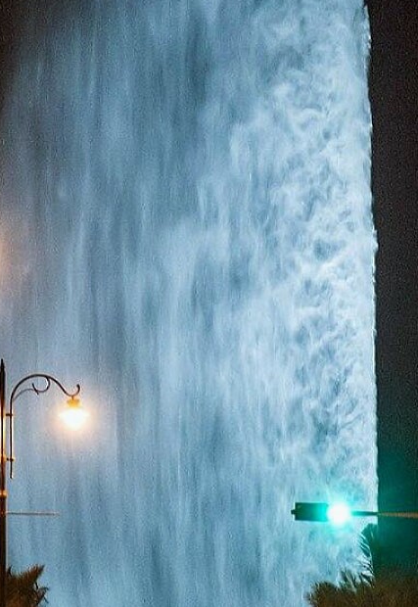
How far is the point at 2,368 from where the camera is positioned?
42.7 metres

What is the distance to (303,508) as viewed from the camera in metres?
37.8

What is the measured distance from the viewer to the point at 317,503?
3768 cm

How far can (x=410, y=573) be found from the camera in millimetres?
66457

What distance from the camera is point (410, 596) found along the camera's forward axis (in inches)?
2569

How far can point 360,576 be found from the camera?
66970 mm

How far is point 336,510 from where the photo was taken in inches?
1500

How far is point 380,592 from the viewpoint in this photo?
2568 inches
